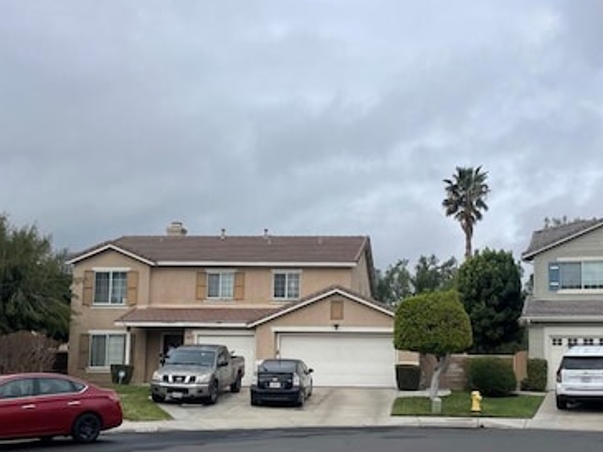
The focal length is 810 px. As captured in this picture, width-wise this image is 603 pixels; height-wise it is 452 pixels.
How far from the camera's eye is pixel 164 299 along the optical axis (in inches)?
1509

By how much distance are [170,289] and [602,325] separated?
768 inches

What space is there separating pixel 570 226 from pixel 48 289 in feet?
81.6

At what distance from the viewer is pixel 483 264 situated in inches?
1741

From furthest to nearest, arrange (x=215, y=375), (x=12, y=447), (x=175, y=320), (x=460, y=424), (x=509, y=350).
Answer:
(x=509, y=350)
(x=175, y=320)
(x=215, y=375)
(x=460, y=424)
(x=12, y=447)

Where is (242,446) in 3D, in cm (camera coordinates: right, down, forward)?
(-119, 441, 1594)

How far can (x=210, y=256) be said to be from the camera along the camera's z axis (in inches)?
1519

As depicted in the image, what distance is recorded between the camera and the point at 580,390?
23.9m

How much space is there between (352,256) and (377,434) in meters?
19.4

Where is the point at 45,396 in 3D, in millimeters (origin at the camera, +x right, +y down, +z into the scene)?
(-5205, 3500, 16610)

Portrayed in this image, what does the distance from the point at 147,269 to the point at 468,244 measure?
25.5m

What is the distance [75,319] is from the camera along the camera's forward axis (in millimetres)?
37943

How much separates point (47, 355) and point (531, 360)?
60.3ft

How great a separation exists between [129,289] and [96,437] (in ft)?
68.5

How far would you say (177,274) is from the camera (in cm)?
3847

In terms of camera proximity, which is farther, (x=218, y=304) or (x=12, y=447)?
(x=218, y=304)

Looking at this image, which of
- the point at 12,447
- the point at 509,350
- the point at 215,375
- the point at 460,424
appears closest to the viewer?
the point at 12,447

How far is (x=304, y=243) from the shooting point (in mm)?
40946

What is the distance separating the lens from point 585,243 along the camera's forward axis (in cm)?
3444

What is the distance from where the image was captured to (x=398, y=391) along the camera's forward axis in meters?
30.5

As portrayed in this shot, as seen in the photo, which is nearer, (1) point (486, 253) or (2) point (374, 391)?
(2) point (374, 391)

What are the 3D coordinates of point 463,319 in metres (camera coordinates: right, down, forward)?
(5.31, 3.06, 25.97)

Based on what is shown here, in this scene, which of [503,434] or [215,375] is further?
[215,375]
